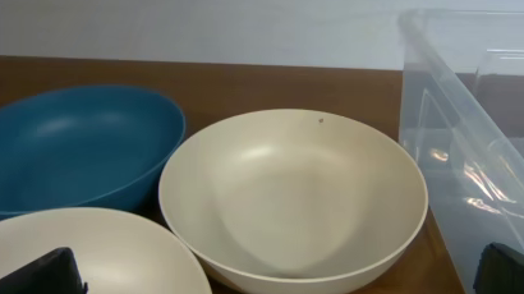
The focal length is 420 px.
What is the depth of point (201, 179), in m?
0.351
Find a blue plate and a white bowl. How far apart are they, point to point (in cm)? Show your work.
Blue plate: pixel (73, 147), depth ≈ 42.6 cm
White bowl: pixel (295, 191), depth ≈ 37.3 cm
Difference across the image ≈ 23.1 cm
Depth difference = 42.6 − 37.3 = 5.3 cm
Total distance = √(difference across the image² + depth difference²) = √(23.1² + 5.3²) = 23.7 cm
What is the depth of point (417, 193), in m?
0.302
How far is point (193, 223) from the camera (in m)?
0.307
